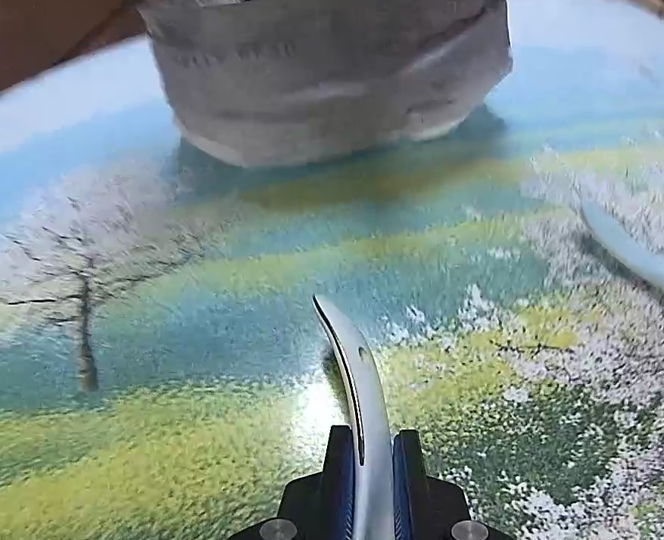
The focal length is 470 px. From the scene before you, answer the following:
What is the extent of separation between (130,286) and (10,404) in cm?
6.5

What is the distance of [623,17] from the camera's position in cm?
29.6

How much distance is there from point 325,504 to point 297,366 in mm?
61

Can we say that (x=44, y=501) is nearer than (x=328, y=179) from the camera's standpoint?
Yes

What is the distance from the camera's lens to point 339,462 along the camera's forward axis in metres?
0.097

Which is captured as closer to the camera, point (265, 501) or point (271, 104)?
point (265, 501)

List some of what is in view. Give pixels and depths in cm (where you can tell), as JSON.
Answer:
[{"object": "white ceramic spoon", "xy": [375, 530], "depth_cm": 9.8}, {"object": "wire utensil holder", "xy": [335, 51]}]

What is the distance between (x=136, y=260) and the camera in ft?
0.551

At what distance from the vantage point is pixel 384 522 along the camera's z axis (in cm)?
9.9

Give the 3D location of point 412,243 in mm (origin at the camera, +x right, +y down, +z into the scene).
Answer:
(29, -10, 167)

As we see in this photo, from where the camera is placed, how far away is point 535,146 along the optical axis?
0.196 metres

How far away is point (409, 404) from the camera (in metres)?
0.133

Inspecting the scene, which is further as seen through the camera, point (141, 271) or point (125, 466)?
point (141, 271)

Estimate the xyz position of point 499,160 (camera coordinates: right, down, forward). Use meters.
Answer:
(0.072, -0.049, 0.191)

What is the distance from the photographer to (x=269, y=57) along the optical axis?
14.6cm

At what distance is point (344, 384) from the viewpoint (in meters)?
0.126

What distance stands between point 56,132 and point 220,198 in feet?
0.423

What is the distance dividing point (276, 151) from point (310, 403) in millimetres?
99
